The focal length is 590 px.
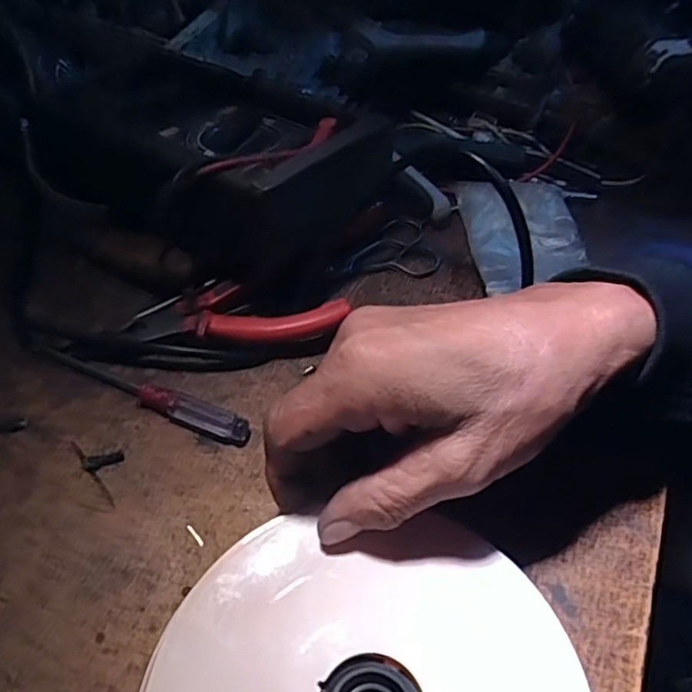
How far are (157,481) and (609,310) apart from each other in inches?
7.99

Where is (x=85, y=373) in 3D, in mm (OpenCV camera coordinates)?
(-133, 14, 297)

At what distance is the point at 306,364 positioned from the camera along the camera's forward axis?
0.31m

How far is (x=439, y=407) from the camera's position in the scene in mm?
199

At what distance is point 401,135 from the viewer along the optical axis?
0.40 meters

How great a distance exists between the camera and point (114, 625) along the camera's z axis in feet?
0.74

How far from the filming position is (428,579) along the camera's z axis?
0.23m

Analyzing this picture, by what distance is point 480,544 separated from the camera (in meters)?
0.24

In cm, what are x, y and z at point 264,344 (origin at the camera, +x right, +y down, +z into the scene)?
(-4.2, -0.1, 30.4)

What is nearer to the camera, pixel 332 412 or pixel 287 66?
pixel 332 412

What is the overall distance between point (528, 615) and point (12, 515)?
0.22 meters

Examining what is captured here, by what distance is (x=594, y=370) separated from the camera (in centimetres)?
21.0

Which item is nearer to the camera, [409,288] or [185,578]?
[185,578]

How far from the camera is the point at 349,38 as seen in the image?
1.241 ft

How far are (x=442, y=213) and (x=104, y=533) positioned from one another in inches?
10.39

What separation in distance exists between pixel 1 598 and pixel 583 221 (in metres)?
0.38

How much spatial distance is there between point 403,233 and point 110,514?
0.23 meters

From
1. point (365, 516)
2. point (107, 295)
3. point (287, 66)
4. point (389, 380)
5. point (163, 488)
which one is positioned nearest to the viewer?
point (389, 380)

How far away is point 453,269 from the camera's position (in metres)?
0.36

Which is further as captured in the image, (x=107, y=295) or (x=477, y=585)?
(x=107, y=295)

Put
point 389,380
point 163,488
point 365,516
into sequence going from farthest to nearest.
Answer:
point 163,488 → point 365,516 → point 389,380

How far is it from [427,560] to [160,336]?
172 millimetres

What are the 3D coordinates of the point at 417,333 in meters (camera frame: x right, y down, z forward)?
(0.025, -0.004, 0.205)
